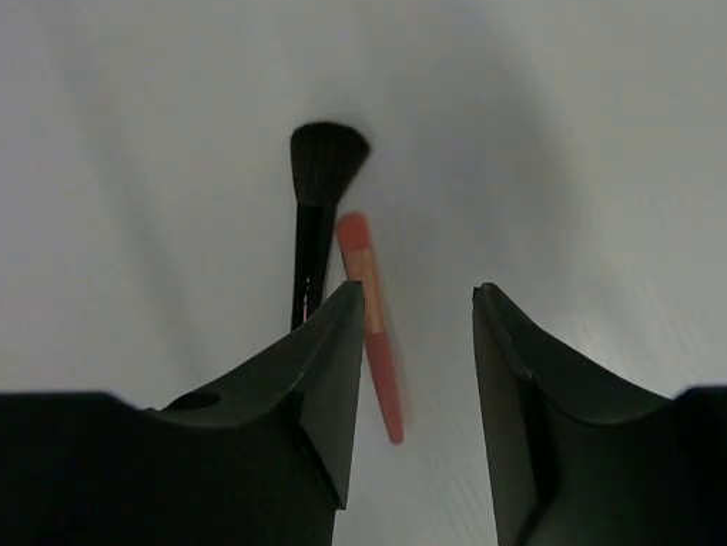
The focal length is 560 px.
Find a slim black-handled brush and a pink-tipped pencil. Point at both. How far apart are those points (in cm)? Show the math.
Slim black-handled brush: pixel (330, 150), depth ≈ 26.0 cm
Pink-tipped pencil: pixel (352, 231), depth ≈ 26.1 cm
Gap in the image plane ≈ 3.9 cm
Depth gap = 26.1 − 26.0 = 0.1 cm
Straight-line distance = √(gap in the image plane² + depth gap²) = √(3.9² + 0.1²) = 3.9 cm
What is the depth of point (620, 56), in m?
0.249
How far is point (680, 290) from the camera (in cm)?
24.3
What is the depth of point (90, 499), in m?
0.035
